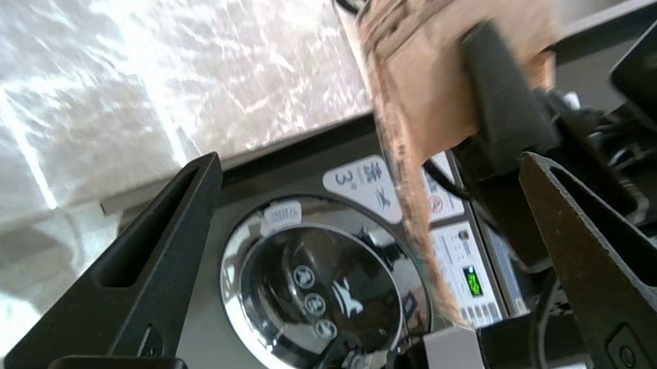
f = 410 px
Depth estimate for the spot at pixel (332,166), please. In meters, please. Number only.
0.878
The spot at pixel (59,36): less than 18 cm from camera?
Nope.
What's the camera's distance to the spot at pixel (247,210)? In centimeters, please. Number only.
98.1
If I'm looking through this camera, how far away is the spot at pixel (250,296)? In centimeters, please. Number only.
94.4
